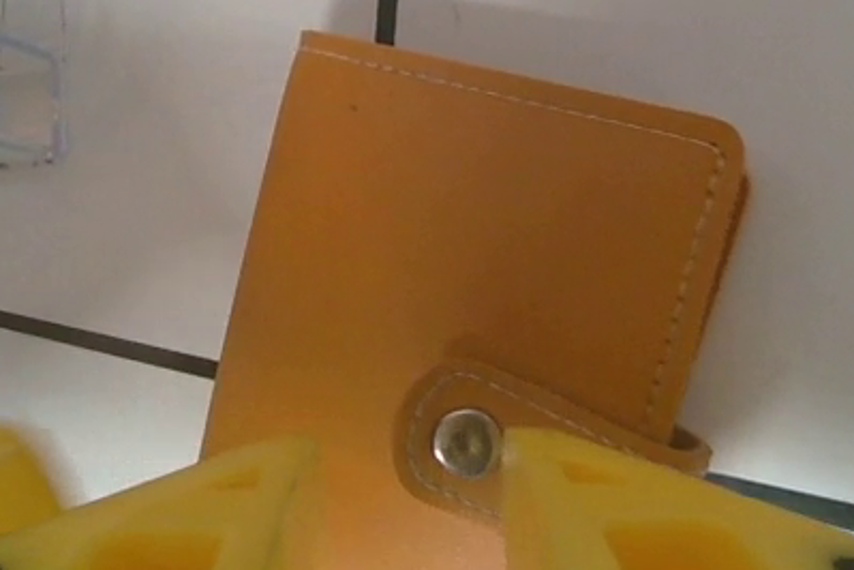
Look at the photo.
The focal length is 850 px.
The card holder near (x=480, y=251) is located 1.5 in from the end effector's fingertips.
